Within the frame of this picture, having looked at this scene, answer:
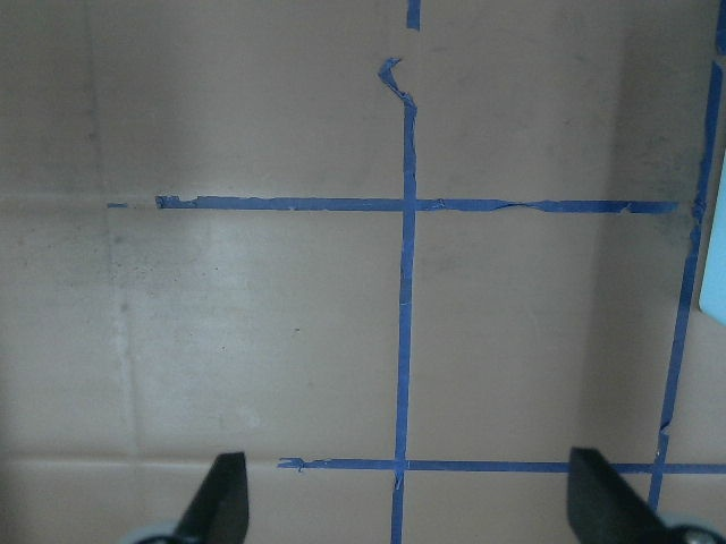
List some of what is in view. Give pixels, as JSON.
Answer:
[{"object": "bin", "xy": [716, 270]}]

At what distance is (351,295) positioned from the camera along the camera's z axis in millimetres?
453

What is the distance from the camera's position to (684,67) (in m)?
0.407

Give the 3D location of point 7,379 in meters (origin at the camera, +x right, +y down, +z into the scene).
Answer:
(-0.331, 0.101, 0.476)

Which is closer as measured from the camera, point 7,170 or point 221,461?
point 221,461

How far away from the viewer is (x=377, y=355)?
0.465 metres

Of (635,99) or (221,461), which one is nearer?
(221,461)

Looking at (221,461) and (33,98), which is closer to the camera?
(221,461)

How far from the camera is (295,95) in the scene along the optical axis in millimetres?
416

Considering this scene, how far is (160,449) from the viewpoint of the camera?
19.28 inches

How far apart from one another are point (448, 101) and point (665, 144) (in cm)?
17.8

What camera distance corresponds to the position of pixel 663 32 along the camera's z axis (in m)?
0.401

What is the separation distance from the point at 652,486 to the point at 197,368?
43.7 centimetres

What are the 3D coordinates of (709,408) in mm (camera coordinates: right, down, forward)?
(307, 127, 472)

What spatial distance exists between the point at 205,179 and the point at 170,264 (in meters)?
0.080

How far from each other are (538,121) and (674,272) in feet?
0.574

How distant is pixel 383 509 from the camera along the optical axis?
0.501m

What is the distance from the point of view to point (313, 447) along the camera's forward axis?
487 millimetres
